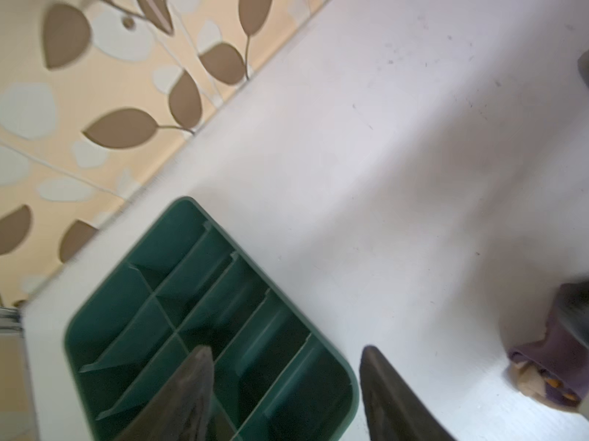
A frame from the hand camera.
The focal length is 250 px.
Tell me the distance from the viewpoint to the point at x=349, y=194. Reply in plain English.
The camera sees the point at x=349, y=194 at a depth of 35.4 centimeters.
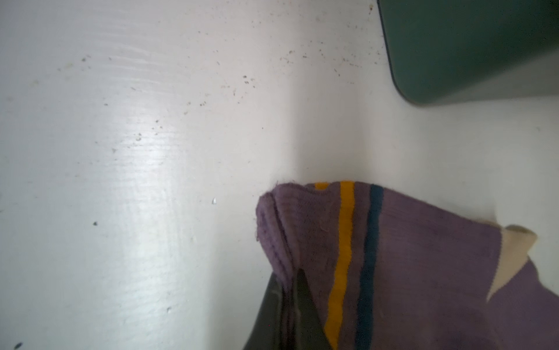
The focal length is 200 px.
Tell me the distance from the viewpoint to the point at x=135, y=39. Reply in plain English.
The camera sees the point at x=135, y=39 at a depth of 10.5 centimeters.
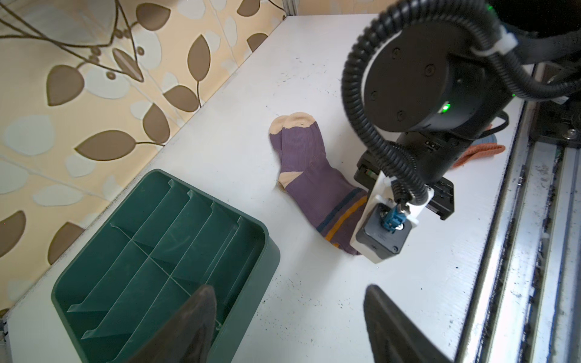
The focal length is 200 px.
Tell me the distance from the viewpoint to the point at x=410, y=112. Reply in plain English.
The camera sees the point at x=410, y=112 at a depth of 13.2 centimeters.
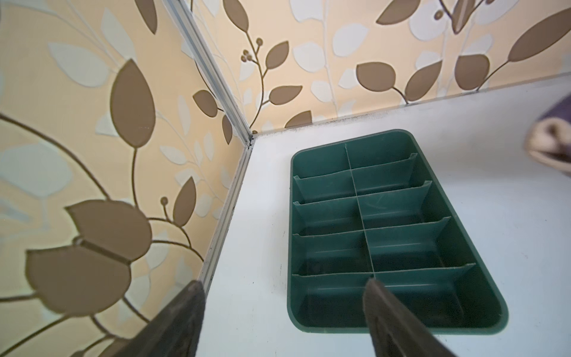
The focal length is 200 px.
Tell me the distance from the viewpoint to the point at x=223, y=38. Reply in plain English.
The camera sees the point at x=223, y=38 at a depth of 51.2 centimeters.
